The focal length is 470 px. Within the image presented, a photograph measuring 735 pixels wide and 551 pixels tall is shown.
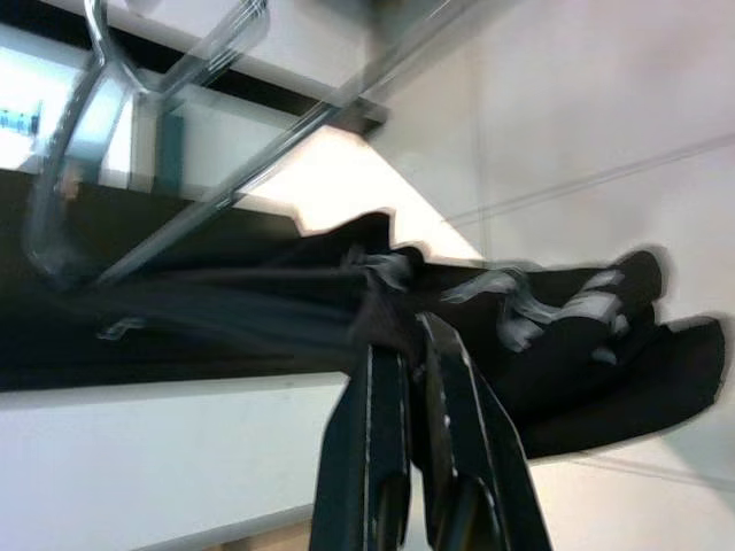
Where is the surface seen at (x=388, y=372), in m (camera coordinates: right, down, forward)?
(0.004, 0.018, 0.084)

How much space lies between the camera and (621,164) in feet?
2.76

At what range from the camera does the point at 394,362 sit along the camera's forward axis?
87 mm

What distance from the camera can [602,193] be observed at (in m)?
0.86

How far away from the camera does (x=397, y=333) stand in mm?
97

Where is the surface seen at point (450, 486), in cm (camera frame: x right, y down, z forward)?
(1.2, 3.2, 6.8)

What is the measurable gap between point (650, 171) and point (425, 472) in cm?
91.2

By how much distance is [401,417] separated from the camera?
0.07 metres

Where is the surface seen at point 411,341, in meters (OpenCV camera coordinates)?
(0.009, 0.014, 0.094)

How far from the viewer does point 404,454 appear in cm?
6.9

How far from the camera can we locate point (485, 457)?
7.1cm

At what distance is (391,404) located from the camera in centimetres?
7.6

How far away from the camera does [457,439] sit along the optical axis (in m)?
0.07
